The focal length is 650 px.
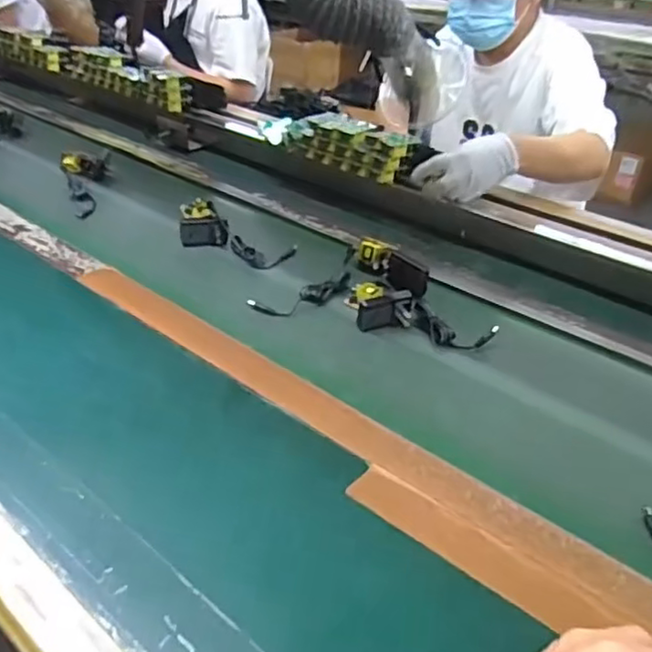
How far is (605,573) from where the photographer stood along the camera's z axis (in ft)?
1.615

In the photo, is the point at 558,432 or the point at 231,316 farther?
the point at 231,316

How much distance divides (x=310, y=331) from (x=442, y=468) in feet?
0.864

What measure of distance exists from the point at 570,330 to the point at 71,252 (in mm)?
685

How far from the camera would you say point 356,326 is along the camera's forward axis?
2.589ft

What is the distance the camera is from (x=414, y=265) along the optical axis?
0.881m

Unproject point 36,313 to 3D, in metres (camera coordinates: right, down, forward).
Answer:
(-0.345, -0.015, 0.773)

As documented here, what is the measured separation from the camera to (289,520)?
20.89 inches

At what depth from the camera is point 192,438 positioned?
1.971 feet

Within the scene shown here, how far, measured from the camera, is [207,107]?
1440mm

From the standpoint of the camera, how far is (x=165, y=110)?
4.622 ft

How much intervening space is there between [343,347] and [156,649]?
399 mm

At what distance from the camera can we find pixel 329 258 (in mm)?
941

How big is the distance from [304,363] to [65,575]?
334 mm

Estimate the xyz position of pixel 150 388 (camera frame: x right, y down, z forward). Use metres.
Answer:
(-0.180, 0.064, 0.663)

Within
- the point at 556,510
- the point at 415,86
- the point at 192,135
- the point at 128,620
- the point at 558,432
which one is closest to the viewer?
the point at 128,620

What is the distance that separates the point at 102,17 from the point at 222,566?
1789 mm

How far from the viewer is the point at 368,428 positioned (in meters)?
0.620

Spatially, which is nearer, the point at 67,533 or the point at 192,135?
the point at 67,533

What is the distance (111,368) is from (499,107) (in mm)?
1009

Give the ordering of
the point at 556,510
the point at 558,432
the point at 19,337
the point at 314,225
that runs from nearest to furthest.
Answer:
the point at 556,510, the point at 558,432, the point at 19,337, the point at 314,225

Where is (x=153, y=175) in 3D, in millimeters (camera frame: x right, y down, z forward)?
(-316, -276, 1191)

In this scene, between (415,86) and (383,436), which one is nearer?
(383,436)
